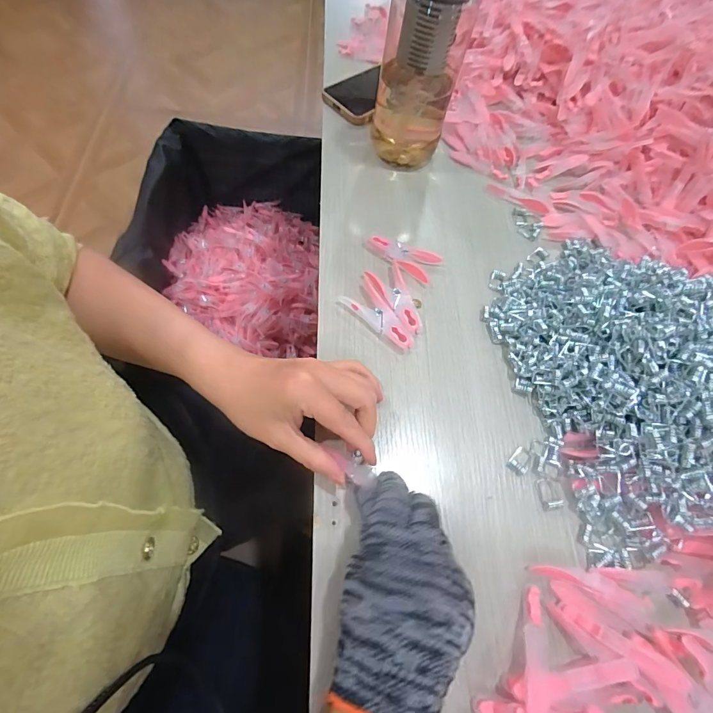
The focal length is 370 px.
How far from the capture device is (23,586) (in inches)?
6.93

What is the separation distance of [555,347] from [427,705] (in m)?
0.273

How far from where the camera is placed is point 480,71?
511 mm

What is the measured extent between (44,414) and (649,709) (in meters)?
0.415

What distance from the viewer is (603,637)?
250 mm

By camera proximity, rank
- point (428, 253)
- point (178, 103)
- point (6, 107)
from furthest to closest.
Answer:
point (178, 103) → point (6, 107) → point (428, 253)

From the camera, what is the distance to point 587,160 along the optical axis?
465 millimetres

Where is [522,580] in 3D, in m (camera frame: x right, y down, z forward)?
(0.121, 0.163, 0.273)

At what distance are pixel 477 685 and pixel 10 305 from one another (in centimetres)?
36.4

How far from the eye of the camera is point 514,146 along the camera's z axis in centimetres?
47.7

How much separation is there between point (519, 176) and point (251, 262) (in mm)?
595

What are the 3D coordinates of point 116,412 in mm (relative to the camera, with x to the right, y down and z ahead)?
(-155, 36, 243)

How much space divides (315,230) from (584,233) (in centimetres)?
82.4

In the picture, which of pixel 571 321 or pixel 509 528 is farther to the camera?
pixel 571 321

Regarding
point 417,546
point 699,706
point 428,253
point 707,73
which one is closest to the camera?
point 417,546

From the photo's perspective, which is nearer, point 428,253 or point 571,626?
point 571,626

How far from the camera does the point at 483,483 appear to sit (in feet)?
0.990

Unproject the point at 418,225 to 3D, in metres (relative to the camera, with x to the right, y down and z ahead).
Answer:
(0.070, -0.147, 0.421)

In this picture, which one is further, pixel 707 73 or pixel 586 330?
pixel 707 73

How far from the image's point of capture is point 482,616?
26.4cm

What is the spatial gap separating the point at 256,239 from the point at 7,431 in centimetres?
80.7

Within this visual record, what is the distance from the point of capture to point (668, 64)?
46.8cm

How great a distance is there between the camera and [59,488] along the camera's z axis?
0.635 ft
